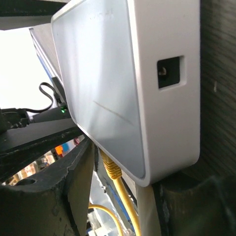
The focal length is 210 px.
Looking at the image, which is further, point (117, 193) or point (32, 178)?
point (117, 193)

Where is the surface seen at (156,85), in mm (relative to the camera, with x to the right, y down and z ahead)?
(12, -10, 66)

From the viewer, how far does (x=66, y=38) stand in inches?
4.37

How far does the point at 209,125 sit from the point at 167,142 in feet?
0.079

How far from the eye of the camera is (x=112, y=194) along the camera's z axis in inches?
12.45

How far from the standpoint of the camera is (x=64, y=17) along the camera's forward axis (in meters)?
0.107

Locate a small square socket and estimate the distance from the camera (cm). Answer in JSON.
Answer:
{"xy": [169, 72], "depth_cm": 7.0}

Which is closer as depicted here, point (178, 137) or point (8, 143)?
point (178, 137)

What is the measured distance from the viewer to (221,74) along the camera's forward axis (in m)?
0.071

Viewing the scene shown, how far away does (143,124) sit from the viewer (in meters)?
0.069

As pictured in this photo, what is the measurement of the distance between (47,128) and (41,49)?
0.371 metres

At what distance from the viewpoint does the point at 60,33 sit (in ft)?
0.391

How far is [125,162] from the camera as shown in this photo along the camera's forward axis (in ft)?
0.289

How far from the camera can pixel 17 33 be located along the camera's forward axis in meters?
0.541

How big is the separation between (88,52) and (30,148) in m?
0.073

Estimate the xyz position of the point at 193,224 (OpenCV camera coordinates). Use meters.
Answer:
(0.015, 0.021, 0.041)

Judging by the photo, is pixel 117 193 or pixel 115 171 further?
pixel 117 193

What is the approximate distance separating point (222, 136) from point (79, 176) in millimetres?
63
